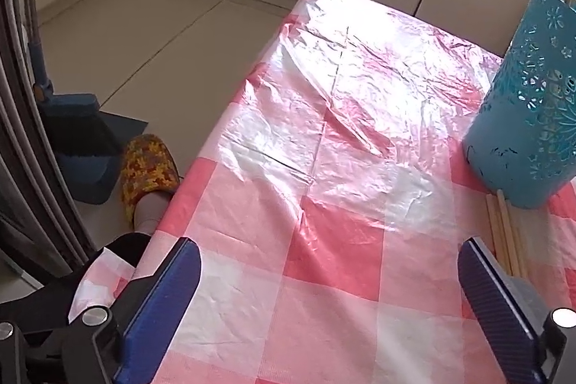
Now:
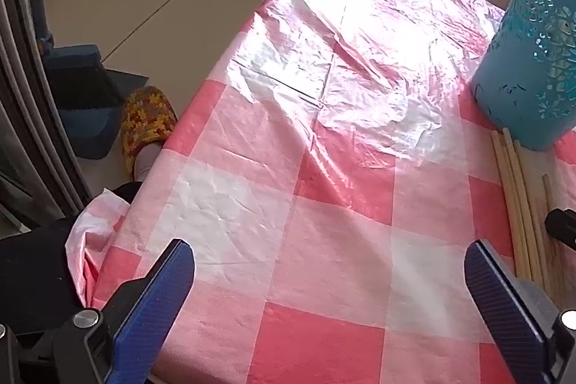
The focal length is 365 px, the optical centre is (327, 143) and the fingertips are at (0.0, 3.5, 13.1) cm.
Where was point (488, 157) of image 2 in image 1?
[480, 222]
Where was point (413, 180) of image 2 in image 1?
[401, 254]
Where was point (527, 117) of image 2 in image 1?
[518, 179]
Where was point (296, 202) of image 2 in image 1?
[285, 282]
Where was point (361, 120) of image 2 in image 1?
[350, 194]
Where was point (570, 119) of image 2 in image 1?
[564, 177]
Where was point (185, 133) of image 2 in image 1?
[177, 215]
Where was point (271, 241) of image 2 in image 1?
[261, 321]
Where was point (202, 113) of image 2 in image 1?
[193, 193]
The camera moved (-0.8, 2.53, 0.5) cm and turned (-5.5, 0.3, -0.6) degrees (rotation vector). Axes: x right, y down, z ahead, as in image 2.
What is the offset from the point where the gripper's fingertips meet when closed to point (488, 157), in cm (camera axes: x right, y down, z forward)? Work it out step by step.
Match in image 1: (480, 222)
Lens distortion: too large to triangulate
Depth by eye ≈ 25.1 cm
Right of the camera ≈ 11.9 cm
Down from the camera ≈ 1.0 cm
From the fingertips = (right, down, depth) - fingertips = (11.9, 1.0, 25.1) - (0.0, 3.5, 13.1) = (11.9, -2.5, 12.0) cm
Between the fingers? no
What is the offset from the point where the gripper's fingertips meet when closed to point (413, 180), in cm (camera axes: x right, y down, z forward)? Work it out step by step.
Match in image 1: (401, 254)
Lens distortion: too large to triangulate
Depth by eye ≈ 21.2 cm
Right of the camera = (x - centre x) × depth / focal length = (413 - 327) × 21.2 / 365 = 5.0 cm
Down from the camera = (y - centre y) × depth / focal length = (180 - 143) × 21.2 / 365 = 2.1 cm
From the fingertips = (right, down, depth) - fingertips = (5.0, 2.1, 21.2) - (0.0, 3.5, 13.1) = (5.0, -1.4, 8.1) cm
Between the fingers? no
